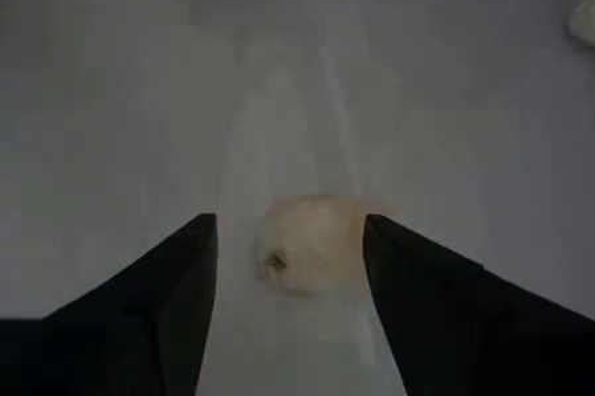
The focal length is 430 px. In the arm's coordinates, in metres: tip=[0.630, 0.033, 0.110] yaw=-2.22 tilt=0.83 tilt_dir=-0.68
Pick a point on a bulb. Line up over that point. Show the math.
Bulb: at (310, 244)
Where the gripper would land: (274, 299)
Offset right in the picture: about 0.017 m
Offset up in the picture: about 0.024 m
Picture right, in the arm's axes = (cos(yaw), sin(yaw)) = (cos(-2.22), sin(-2.22)) = (-0.605, -0.797)
Picture up, in the arm's axes = (-sin(yaw), cos(yaw)) = (0.797, -0.605)
Move = offset right * picture right + offset up * picture up = 0.017 * (-0.605, -0.797) + 0.024 * (0.797, -0.605) = (0.009, -0.028) m
Goal = tip + move = (0.630, 0.033) + (0.009, -0.028) = (0.639, 0.005) m
Length of the move = sqrt(0.009^2 + (-0.028)^2) = 0.029 m
Lined up before the move (within 0.02 m)? 0.029 >= 0.02, so no
